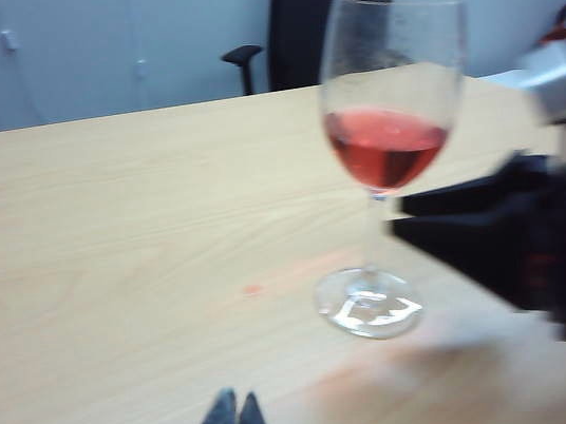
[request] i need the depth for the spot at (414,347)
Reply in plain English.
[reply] The spot at (414,347) lies at roughly 30.6 cm from the camera.
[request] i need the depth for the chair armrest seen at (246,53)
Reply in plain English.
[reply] The chair armrest seen at (246,53) lies at roughly 167.3 cm from the camera.
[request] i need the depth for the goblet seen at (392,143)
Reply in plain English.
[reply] The goblet seen at (392,143) lies at roughly 25.3 cm from the camera.
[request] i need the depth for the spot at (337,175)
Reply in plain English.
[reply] The spot at (337,175) lies at roughly 52.7 cm from the camera.
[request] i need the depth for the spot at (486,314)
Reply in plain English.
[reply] The spot at (486,314) lies at roughly 33.4 cm from the camera.
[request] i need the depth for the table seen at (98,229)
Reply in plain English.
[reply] The table seen at (98,229) lies at roughly 42.5 cm from the camera.
